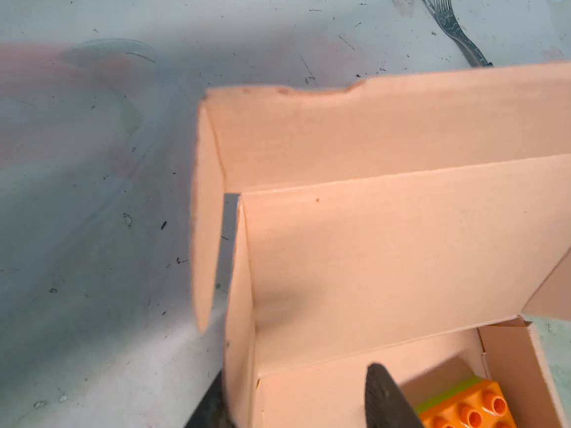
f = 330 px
forward reach from the fingertips to the fork at x=450, y=13 - 12 inches
up-down alignment to the fork at x=450, y=13, tool frame - 3 inches up
the paper box at x=376, y=264 horizontal side vs hand - right
the fork at x=450, y=13 side relative to gripper (left/right) - right
